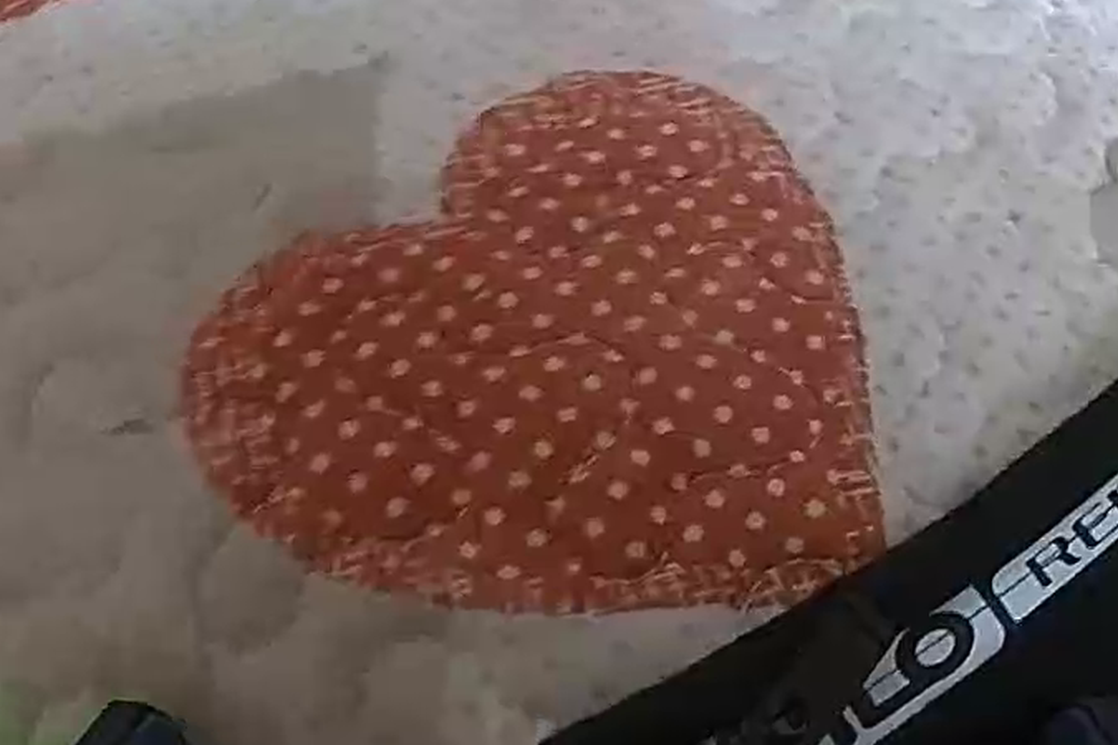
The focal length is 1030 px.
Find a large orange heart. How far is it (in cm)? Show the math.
Location: (550, 386)
Opposite edges: (179, 397), (858, 319)
Span in the image = √((858 − 179)² + (397 − 319)²) = 683 px
True span ≈ 9.2 cm
Distance = focal length × true span / span in the image = 1030 × 9.2 / 683 = 13.9 cm
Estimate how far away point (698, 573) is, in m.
0.120
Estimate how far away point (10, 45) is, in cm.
15.1
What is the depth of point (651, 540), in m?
0.122
